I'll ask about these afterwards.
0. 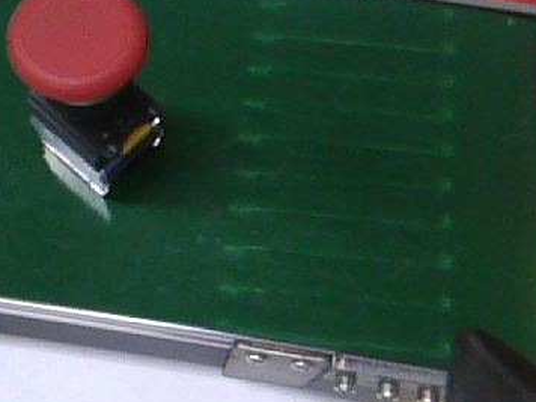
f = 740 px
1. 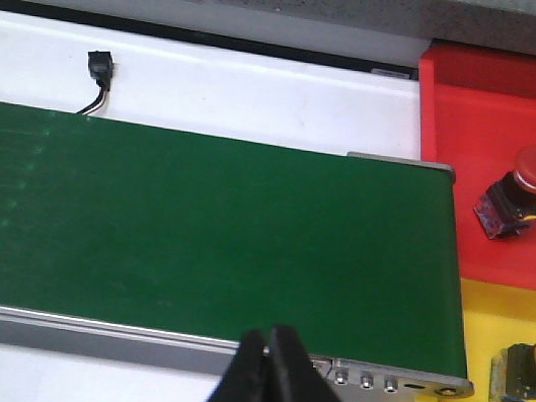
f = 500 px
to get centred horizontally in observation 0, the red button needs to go right.
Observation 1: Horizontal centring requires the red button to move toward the left.
